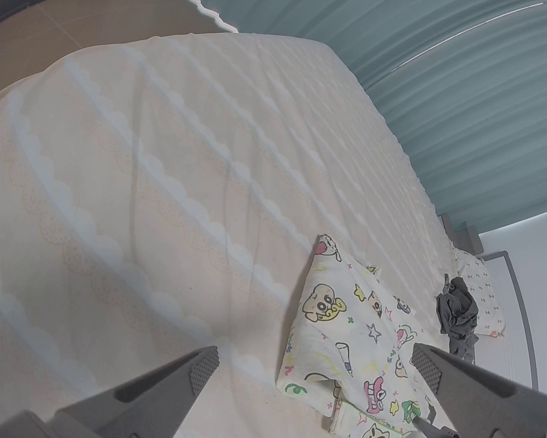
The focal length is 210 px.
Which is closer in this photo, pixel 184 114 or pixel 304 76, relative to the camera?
pixel 184 114

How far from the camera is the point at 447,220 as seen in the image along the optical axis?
1510 mm

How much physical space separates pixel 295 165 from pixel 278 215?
99 millimetres

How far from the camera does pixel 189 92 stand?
0.781ft

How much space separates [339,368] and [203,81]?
1.210 feet

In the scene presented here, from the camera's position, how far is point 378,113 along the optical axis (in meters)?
0.99

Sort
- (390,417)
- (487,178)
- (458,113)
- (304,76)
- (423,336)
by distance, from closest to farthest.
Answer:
(390,417)
(423,336)
(304,76)
(458,113)
(487,178)

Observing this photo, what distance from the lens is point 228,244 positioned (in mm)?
195

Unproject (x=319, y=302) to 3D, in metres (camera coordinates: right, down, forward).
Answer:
(0.043, 0.081, 0.190)

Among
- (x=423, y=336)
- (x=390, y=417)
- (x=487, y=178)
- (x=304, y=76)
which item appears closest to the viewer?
(x=390, y=417)

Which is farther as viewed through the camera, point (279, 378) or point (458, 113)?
point (458, 113)

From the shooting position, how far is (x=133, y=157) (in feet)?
0.56

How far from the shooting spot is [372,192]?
1.539ft

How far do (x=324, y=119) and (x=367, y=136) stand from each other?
0.889 ft

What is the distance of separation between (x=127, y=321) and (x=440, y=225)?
5.234 ft

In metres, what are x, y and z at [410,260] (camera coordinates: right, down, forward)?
(0.378, 0.109, 0.492)

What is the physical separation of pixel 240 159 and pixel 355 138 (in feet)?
1.37

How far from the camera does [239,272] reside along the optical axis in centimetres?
18.9

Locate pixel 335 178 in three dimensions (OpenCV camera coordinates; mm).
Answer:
(111, -76, 372)

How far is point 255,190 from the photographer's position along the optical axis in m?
0.24

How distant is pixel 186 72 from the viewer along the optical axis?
247 mm

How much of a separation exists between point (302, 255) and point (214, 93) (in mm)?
243

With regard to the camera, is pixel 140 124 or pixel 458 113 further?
pixel 458 113
